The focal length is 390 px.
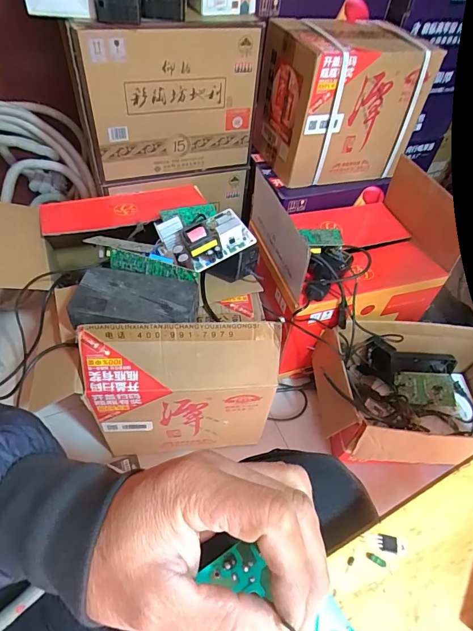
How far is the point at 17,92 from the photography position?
1.059 metres

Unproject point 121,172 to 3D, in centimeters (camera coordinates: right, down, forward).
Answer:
(-27.3, -33.8, 91.9)

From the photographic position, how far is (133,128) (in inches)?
33.69

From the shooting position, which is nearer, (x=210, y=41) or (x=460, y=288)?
(x=210, y=41)

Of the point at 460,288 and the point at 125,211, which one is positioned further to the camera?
the point at 460,288

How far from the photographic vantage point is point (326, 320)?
843mm

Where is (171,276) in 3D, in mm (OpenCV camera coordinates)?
(-110, -67, 654)

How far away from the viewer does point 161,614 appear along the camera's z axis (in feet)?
0.530

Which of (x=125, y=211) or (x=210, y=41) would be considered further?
(x=125, y=211)

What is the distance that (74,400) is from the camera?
616 mm

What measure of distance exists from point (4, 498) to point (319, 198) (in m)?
0.902

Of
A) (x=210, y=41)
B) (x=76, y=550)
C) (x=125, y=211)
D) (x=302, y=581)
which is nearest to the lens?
(x=302, y=581)

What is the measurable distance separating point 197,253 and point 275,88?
48.5cm

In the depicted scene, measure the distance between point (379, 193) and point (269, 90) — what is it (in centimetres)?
37.5

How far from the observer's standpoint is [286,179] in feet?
3.143

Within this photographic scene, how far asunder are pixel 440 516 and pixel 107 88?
86.9cm

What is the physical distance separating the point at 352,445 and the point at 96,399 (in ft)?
1.583

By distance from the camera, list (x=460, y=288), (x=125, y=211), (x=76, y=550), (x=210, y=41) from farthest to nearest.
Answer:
(x=460, y=288)
(x=125, y=211)
(x=210, y=41)
(x=76, y=550)

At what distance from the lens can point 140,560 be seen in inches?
6.67

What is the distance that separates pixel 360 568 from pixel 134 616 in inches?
6.22

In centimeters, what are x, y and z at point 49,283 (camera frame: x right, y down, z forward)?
(-35.7, -6.1, 73.9)

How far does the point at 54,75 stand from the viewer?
0.968 metres

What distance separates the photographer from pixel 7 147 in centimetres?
106.3
